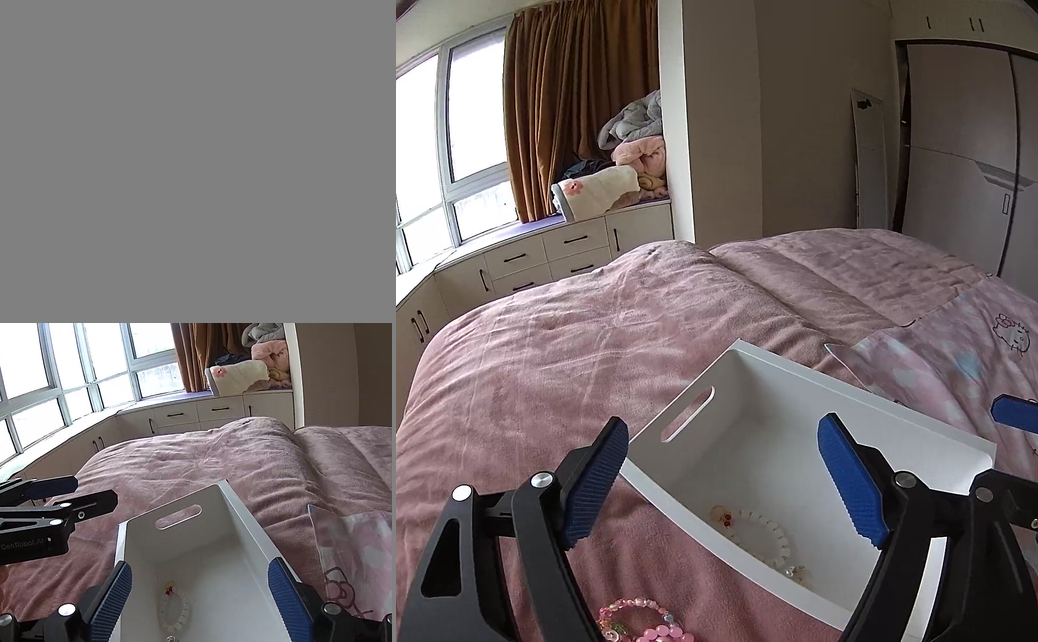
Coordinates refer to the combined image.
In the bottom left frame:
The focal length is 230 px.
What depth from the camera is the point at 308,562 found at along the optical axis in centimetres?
27.3

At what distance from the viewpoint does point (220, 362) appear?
1.630 m

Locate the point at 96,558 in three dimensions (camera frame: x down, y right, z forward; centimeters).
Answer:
(14.8, -20.2, 42.2)

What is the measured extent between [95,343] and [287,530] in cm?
285.3

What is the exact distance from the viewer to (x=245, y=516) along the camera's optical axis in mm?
270

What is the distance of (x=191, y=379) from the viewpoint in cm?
207.4

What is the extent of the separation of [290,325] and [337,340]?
31.7 cm

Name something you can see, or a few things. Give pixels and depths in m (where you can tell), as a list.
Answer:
- white bin (250,540)
- small earring (171,641): 0.249 m
- white bead bracelet (174,608)

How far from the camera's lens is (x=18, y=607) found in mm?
321

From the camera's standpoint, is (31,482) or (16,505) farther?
(31,482)

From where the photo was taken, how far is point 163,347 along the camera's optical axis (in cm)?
211.6

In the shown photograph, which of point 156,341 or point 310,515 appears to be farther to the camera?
point 156,341

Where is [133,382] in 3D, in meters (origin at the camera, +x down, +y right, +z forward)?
(-1.100, -0.677, 2.324)

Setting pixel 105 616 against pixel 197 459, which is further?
pixel 197 459

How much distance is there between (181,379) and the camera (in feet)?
7.443

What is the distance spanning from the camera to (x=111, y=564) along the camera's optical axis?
1.308ft

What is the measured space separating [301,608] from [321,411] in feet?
4.799

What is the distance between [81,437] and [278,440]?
4.475ft
